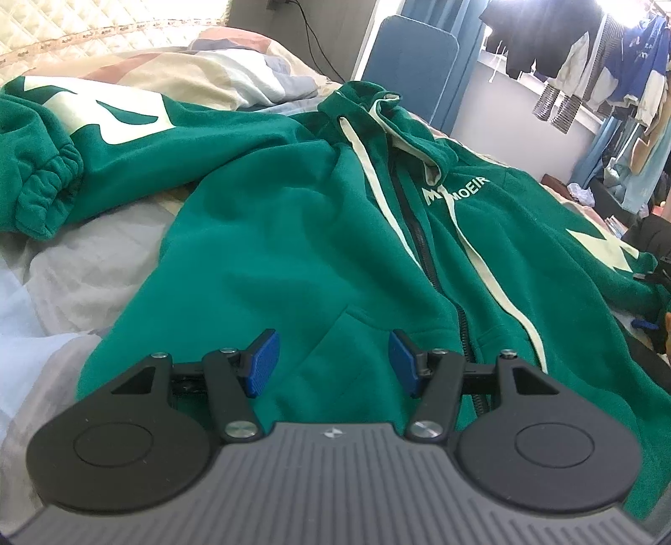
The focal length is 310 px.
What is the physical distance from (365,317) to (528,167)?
8.466ft

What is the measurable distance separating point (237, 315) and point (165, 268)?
58 millimetres

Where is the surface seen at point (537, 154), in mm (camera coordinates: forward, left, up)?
(2036, -1620, 870)

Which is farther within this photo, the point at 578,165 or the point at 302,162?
the point at 578,165

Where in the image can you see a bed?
[50,268]

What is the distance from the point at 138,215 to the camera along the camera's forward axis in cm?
24.8

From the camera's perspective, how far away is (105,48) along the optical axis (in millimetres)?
487

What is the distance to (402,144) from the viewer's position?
0.425 m

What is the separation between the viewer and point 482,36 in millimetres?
1562

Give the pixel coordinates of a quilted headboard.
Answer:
(63, 33)

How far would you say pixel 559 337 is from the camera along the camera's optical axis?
255 mm

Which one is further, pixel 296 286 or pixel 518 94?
pixel 518 94

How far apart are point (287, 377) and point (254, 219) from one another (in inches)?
6.65

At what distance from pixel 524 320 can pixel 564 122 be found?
1861 mm

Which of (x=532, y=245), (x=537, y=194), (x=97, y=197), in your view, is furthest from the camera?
(x=537, y=194)

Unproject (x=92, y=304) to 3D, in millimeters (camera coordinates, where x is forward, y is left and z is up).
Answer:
(169, 167, -29)

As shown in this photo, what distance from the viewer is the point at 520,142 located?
202.6 centimetres

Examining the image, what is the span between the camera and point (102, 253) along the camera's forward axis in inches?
8.05

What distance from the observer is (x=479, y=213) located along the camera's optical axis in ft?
1.225

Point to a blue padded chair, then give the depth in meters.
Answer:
(411, 63), 1.195 meters
